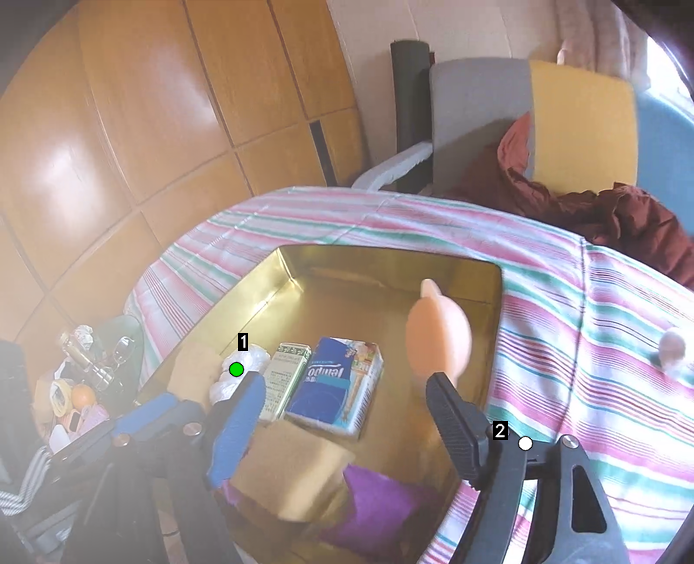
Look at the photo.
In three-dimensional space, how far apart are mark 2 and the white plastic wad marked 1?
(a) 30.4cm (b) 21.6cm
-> b
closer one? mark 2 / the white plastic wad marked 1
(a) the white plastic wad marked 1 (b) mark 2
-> b
